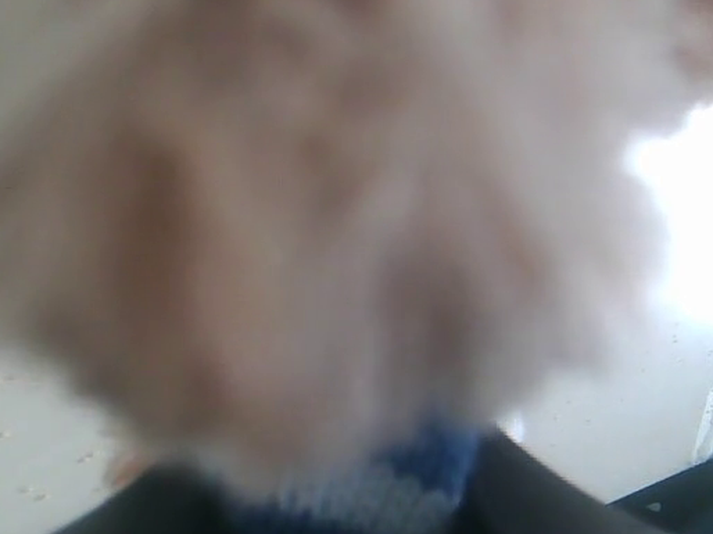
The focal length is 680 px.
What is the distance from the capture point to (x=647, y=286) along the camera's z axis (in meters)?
0.412

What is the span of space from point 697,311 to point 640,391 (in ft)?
0.245

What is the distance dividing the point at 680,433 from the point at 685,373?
0.039 m

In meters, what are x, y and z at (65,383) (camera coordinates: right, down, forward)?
(-0.090, 0.036, 0.211)

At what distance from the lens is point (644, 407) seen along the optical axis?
42.4cm

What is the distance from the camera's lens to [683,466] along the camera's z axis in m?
0.464

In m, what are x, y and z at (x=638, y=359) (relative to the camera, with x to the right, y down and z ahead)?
(0.167, 0.055, 0.414)

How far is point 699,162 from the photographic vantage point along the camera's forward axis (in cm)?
43.6

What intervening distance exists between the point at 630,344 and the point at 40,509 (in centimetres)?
32.4

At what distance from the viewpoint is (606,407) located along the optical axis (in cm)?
39.9

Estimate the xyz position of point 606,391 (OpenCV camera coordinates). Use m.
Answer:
(0.142, 0.071, 0.397)

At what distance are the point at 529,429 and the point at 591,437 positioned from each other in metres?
0.057

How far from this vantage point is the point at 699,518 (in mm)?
472

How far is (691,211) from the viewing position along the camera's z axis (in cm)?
43.5

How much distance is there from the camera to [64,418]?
0.700ft

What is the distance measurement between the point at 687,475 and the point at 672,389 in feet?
0.231

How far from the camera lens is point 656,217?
413 mm
